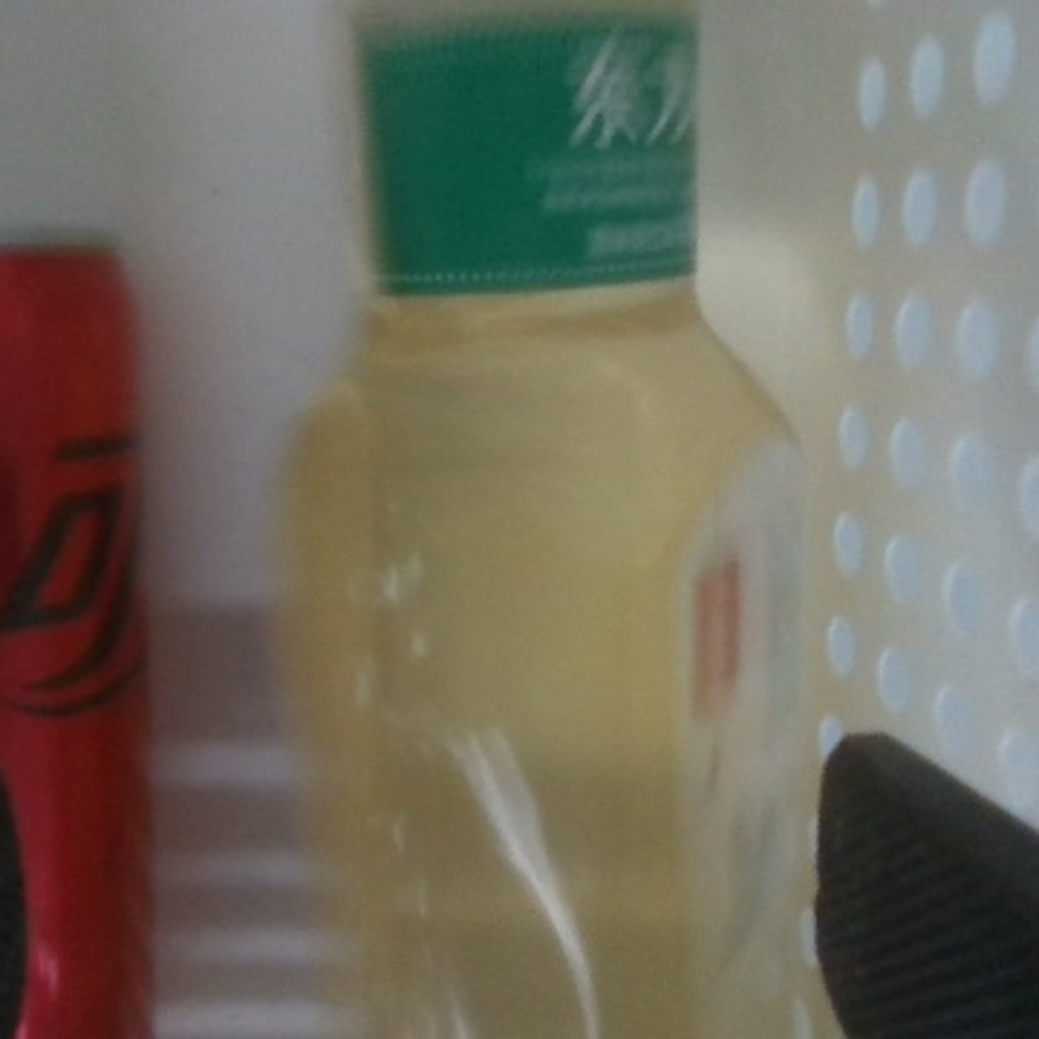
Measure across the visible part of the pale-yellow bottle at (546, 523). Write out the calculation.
Physical size ~ 8.2 cm
Endpoints: (290, 523), (800, 523)
Size in the image = 800 - 290 = 510 px
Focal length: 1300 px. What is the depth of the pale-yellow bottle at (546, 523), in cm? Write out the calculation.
Distance from the camera = focal length * physical size / size in the image = 1300 * 8.2 / 510 = 20.9 cm
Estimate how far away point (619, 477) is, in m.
0.201
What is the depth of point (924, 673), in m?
0.216
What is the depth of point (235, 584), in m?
0.213
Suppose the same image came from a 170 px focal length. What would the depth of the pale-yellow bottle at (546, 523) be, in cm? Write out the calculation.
Distance from the camera = focal length * physical size / size in the image = 170 * 8.2 / 510 = 2.7 cm
